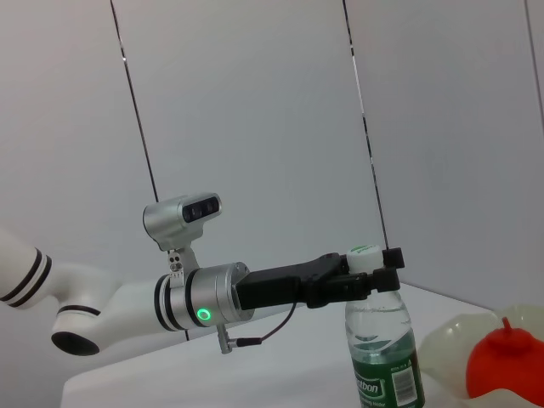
- I'm checking: the fruit plate at pixel (450, 348) further than 130 cm from the camera?
- No
- How much more remote from the camera is pixel (94, 90) than pixel (391, 384)? Tell me briefly.
- Roughly 36.7 cm farther from the camera.
- What distance separates the bottle at pixel (382, 358) from the fruit plate at pixel (450, 348)? Tell me briefly.
- About 12.7 cm apart.
- What's the camera depth reading for the bottle at pixel (382, 358)? Tell me briefly.
- Roughly 45.1 cm.
- what depth is pixel (326, 317) at
Tell me briefly.
- The depth is 84.5 cm.
- Could you check if pixel (424, 165) is closer to the camera than 200 cm?
- Yes
